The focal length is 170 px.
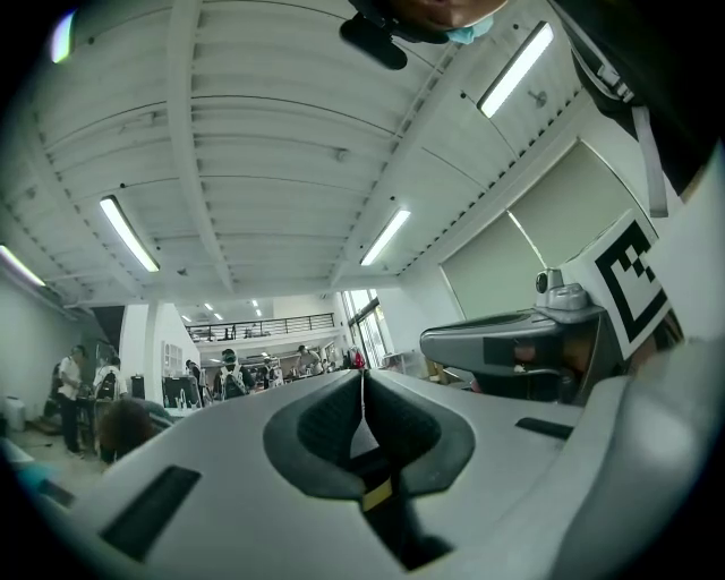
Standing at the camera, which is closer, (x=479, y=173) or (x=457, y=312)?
(x=479, y=173)

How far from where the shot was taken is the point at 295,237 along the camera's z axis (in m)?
2.284

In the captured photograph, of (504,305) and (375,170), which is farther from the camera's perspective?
(504,305)

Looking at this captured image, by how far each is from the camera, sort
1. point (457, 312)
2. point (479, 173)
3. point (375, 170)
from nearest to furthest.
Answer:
point (375, 170)
point (479, 173)
point (457, 312)

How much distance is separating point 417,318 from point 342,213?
316.7 centimetres

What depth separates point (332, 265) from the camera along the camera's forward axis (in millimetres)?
3276

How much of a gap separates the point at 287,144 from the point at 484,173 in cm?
268.0

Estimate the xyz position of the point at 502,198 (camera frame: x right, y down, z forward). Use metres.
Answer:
(2.361, -1.520, 2.214)

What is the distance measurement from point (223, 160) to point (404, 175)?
1.923 meters

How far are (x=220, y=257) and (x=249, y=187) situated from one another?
3.830 ft

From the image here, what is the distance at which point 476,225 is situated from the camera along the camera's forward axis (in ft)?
8.901

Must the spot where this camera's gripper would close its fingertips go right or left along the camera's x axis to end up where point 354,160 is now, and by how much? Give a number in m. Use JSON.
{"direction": "left", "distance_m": 0.089}

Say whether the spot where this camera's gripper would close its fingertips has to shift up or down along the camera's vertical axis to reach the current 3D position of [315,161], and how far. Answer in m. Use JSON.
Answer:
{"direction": "up", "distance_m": 1.294}

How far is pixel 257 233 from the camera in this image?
1.995 m

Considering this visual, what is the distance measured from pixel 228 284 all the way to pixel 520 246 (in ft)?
16.345

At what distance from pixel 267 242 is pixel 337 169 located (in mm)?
1378

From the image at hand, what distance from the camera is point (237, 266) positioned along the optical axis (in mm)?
2404

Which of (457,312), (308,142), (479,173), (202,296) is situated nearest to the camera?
(308,142)

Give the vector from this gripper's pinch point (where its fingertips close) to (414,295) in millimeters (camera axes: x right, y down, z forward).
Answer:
(1302, 101, 4101)

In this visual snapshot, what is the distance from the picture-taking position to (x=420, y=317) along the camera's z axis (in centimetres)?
410.9

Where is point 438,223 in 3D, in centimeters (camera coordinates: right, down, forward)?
(143.0, -121.5, 292.3)

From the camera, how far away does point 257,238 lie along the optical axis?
2069 mm

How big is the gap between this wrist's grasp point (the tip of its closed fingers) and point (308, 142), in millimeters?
1828

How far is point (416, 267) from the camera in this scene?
4057 mm

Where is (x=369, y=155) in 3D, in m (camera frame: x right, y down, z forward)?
(0.081, -1.369, 1.502)

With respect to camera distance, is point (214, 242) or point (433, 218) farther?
point (433, 218)

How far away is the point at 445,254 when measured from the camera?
3.360m
